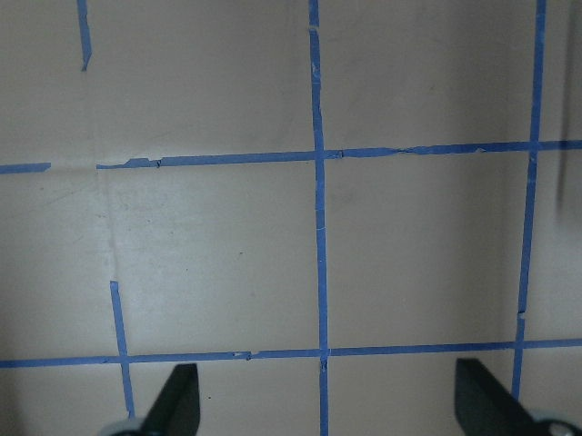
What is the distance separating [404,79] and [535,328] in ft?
1.06

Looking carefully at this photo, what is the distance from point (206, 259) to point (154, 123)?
0.525 feet

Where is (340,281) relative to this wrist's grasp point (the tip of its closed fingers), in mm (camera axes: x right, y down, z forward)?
(43, 13, 323)

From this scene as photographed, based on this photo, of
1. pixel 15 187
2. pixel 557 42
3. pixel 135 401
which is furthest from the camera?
pixel 135 401

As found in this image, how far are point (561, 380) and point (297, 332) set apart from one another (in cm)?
32.2

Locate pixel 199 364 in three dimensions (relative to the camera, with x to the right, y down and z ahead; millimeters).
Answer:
(-110, 172, 501)

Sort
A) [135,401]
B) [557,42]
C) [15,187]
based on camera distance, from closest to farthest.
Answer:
[557,42], [15,187], [135,401]

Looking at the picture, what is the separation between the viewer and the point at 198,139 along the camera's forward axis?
46.1 cm

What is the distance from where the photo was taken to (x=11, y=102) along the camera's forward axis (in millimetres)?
460

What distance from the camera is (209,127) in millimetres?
459

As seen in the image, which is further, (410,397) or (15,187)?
(410,397)

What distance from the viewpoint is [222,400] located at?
508 millimetres

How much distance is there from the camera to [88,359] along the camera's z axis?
1.644 feet

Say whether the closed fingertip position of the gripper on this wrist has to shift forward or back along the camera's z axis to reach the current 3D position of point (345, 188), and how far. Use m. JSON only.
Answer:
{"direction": "forward", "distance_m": 0.307}

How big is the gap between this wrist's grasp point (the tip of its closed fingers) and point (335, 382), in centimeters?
37.4

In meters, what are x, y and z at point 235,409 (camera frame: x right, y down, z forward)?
(-0.069, 0.229, 0.511)

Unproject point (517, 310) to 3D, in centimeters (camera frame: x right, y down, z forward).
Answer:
(26.1, 10.5, 48.8)

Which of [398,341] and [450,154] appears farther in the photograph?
[398,341]

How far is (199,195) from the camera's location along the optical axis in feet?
1.54

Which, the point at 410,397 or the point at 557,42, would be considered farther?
the point at 410,397

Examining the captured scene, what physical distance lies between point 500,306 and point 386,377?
15.6cm

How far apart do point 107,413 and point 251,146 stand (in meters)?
0.36

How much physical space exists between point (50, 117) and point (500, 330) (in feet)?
1.84

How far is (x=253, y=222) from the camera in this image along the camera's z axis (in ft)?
1.56

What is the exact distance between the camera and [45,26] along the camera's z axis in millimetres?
447

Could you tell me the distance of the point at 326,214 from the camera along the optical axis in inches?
18.59

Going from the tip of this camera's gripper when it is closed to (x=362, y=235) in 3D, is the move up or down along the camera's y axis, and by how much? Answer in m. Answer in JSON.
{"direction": "up", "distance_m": 0.040}
